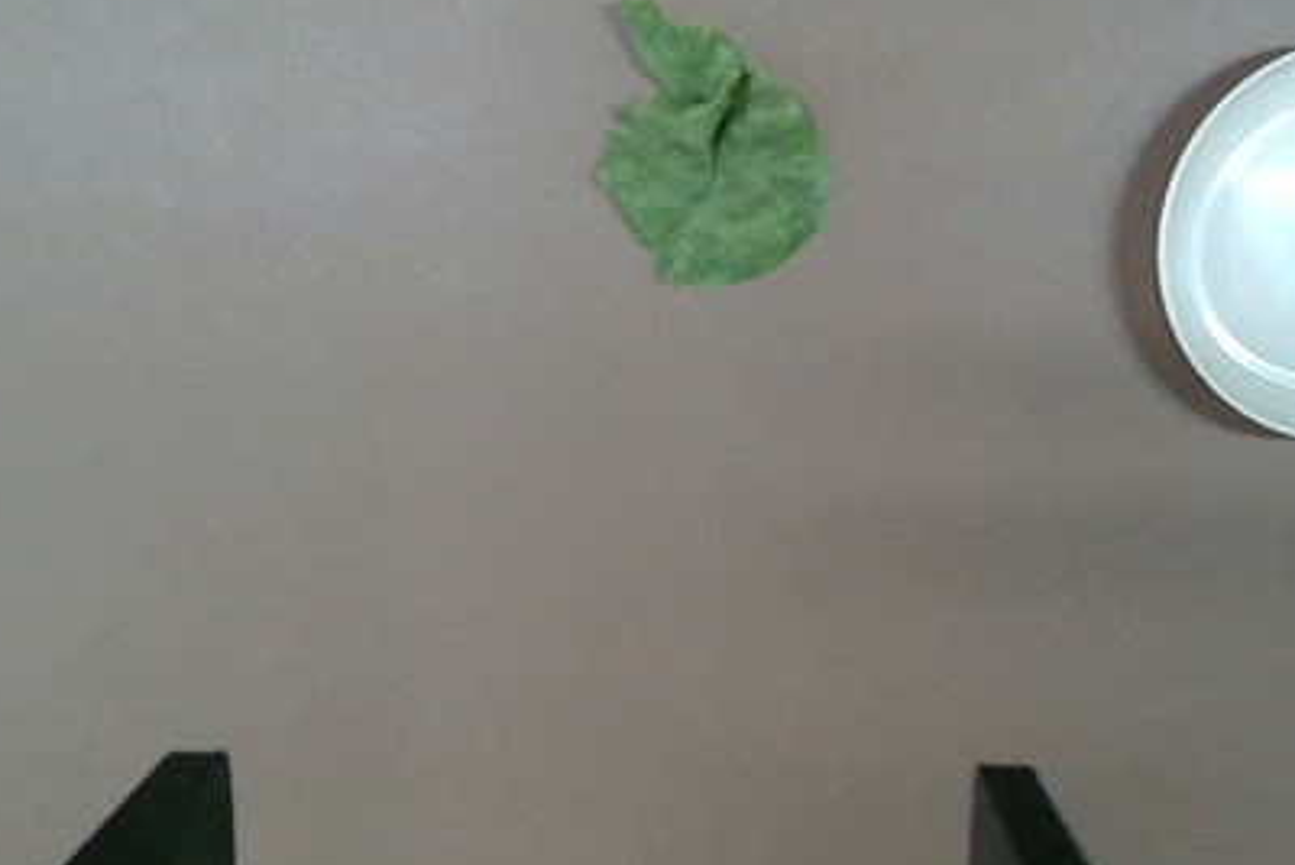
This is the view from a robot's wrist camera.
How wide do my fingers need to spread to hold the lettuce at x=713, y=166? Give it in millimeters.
Something like 107 mm.
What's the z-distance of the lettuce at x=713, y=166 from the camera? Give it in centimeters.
62 cm, roughly.
